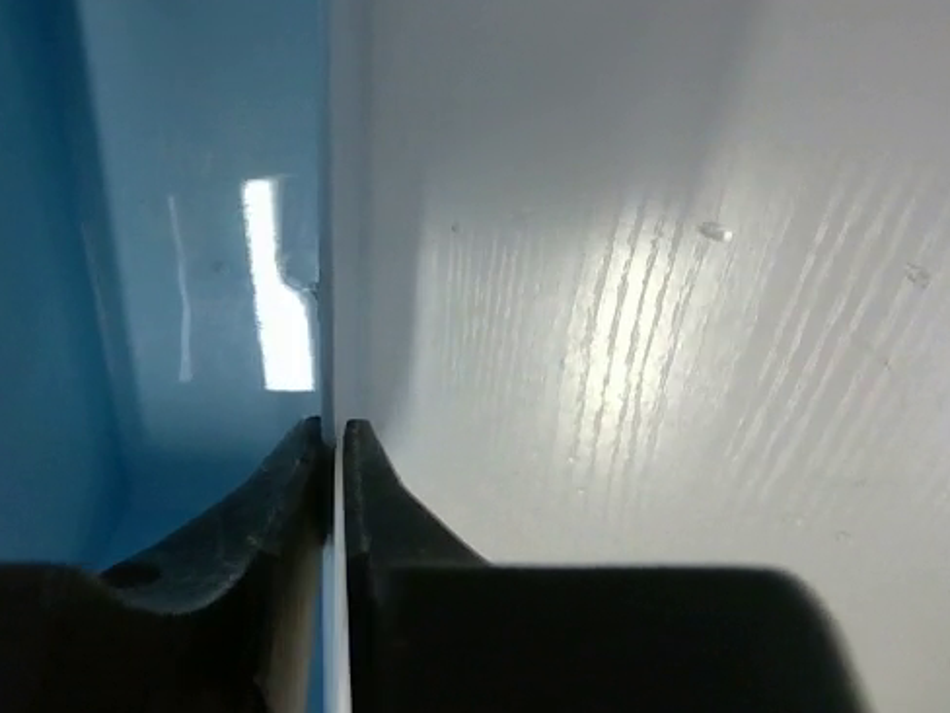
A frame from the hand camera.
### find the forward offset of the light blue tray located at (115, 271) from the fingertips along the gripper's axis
5.9 centimeters.

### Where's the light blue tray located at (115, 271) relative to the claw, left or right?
Left.

